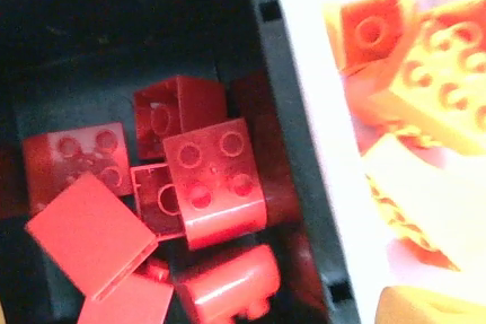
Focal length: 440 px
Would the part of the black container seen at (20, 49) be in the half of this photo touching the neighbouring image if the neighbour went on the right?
no
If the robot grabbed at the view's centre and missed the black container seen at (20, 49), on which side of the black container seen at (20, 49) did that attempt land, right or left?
right
